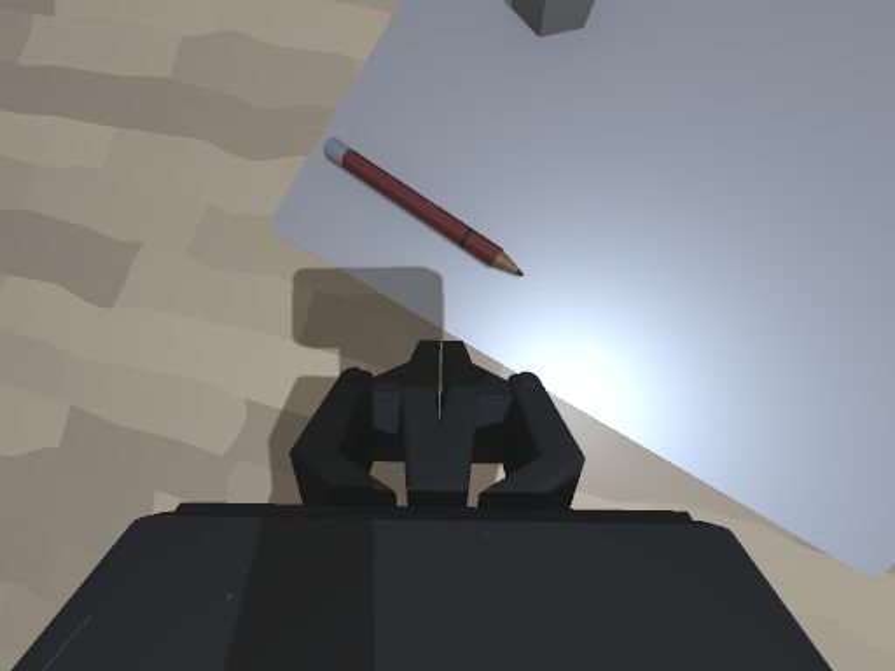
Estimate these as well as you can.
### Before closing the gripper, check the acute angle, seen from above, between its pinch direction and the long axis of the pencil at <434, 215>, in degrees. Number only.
34

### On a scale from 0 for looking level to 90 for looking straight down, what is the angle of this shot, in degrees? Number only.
83

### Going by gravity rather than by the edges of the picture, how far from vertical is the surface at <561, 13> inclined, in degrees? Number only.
0

